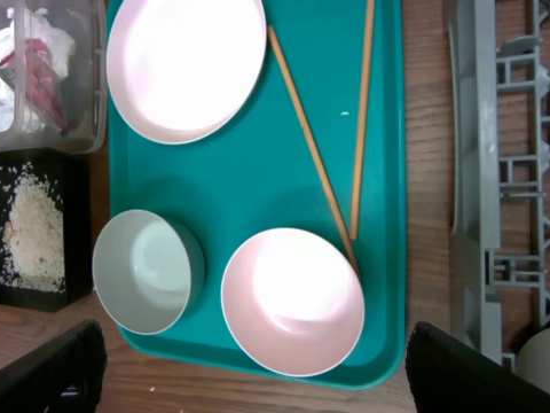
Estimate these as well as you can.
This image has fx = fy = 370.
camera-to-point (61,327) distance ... 458 millimetres
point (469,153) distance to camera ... 242 millimetres
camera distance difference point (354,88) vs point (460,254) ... 59 millimetres
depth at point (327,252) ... 320 millimetres
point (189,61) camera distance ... 375 millimetres
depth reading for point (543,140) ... 271 millimetres
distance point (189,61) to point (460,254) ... 303 millimetres
